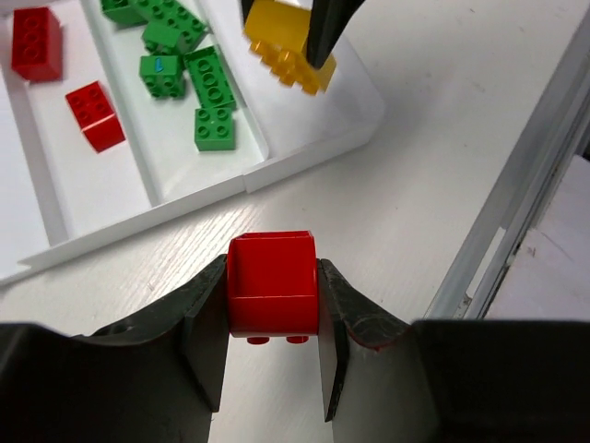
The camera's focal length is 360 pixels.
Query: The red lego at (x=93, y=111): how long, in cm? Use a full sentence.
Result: A ruler laid along the red lego at (x=93, y=111) would read about 5.7 cm.
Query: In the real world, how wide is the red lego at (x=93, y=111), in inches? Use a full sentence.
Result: From the image, the width of the red lego at (x=93, y=111) is estimated at 1.2 in.
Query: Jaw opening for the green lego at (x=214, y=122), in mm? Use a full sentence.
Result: Width-wise, the green lego at (x=214, y=122) comes in at 32 mm.
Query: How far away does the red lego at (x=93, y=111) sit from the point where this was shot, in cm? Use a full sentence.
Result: The red lego at (x=93, y=111) lies at roughly 31.0 cm from the camera.
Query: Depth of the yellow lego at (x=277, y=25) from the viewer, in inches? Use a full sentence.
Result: Along the camera's viewing axis, the yellow lego at (x=277, y=25) is 6.8 in out.
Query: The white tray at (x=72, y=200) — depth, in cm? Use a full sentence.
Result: The distance from the camera to the white tray at (x=72, y=200) is 31.0 cm.
